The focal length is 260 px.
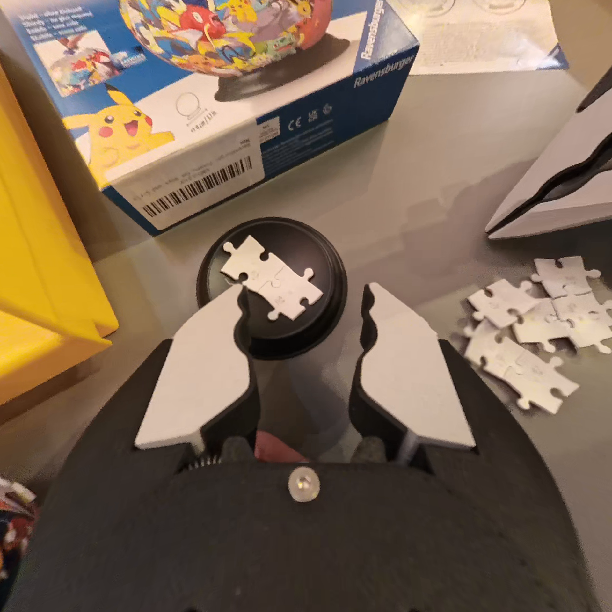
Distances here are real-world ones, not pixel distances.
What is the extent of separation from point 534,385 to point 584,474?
5.0 centimetres

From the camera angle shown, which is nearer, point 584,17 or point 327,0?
point 327,0

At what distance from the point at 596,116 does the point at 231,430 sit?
0.211 meters

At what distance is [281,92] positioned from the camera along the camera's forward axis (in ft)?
0.444

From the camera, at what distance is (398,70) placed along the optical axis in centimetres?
15.6

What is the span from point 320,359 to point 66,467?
0.367 ft

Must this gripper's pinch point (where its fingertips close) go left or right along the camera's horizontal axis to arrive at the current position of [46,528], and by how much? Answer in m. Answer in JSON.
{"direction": "left", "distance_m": 0.047}

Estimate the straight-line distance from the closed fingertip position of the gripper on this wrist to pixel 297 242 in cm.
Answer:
3.1

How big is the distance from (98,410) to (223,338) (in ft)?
0.352

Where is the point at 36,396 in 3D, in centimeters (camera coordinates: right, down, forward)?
(-14.7, 4.9, 14.0)

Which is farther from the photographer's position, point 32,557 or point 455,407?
point 455,407

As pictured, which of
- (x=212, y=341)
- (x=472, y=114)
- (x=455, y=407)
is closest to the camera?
(x=455, y=407)

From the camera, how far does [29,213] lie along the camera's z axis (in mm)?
120

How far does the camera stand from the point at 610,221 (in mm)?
177

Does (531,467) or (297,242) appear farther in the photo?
(297,242)

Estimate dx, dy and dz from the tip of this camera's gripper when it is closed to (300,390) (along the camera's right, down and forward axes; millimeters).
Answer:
(-4, 58, 2)

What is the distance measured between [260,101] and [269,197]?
5.3 centimetres

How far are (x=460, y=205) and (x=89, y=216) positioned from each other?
24.8cm

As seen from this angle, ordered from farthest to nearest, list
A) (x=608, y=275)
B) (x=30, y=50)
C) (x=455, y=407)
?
1. (x=608, y=275)
2. (x=30, y=50)
3. (x=455, y=407)

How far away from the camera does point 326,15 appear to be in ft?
0.483

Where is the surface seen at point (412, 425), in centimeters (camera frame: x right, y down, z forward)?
(2.6, 2.9, 6.3)

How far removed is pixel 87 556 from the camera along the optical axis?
0.041 meters

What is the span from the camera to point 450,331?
15.6 centimetres

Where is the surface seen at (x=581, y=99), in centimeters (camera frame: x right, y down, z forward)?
(22.0, -16.5, 20.5)

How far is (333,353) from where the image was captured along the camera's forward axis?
15.0 cm

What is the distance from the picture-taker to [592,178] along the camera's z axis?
0.410ft

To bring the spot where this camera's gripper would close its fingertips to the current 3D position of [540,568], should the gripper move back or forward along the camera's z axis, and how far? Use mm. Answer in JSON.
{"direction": "back", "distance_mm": 101}
